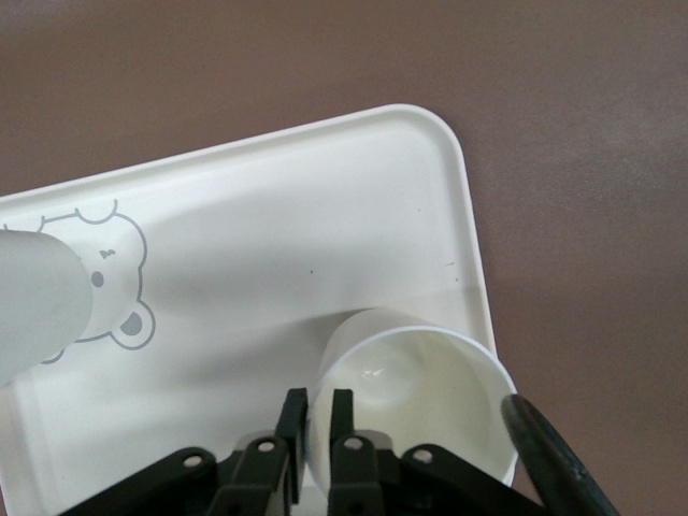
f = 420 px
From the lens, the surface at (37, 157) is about 25.2 cm away.
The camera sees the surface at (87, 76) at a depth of 24.3 cm.
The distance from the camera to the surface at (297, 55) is 22.6 cm.
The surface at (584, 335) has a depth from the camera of 21.8 cm.
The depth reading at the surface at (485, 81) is 21.4 cm.
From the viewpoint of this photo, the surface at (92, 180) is 23.8 cm away.
